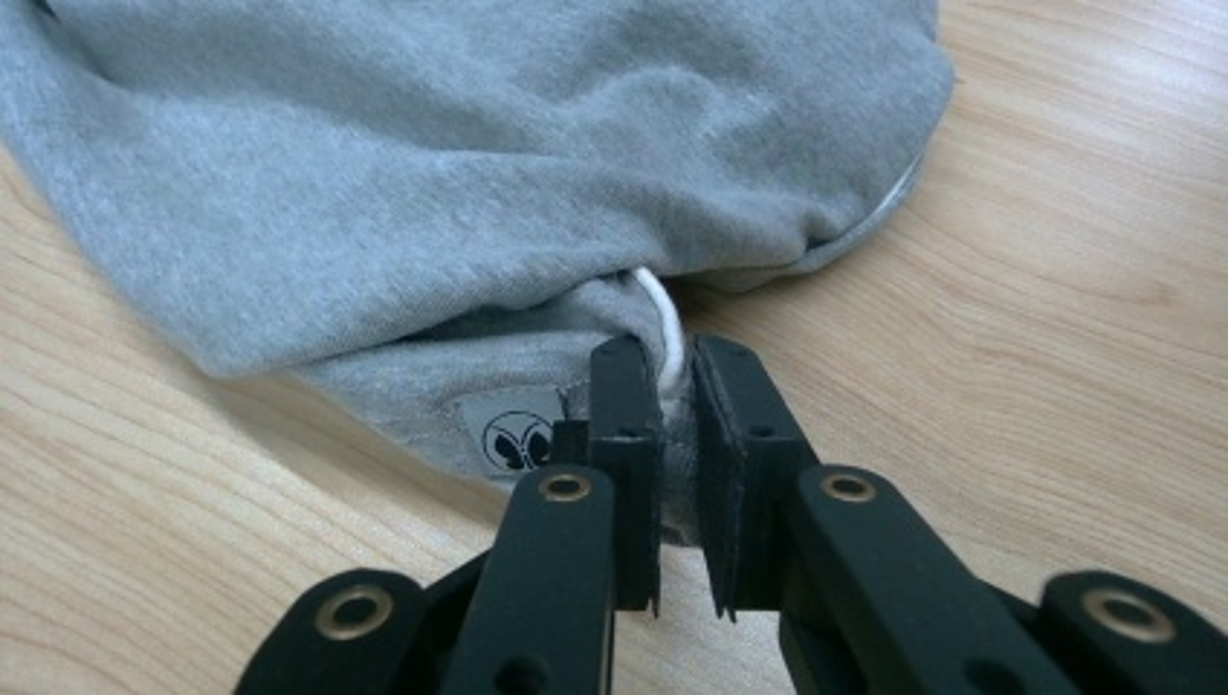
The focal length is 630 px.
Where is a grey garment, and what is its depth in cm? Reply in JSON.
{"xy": [586, 128], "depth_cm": 13.2}
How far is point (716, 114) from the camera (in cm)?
14.6
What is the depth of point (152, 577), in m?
0.13
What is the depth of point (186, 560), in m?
0.14
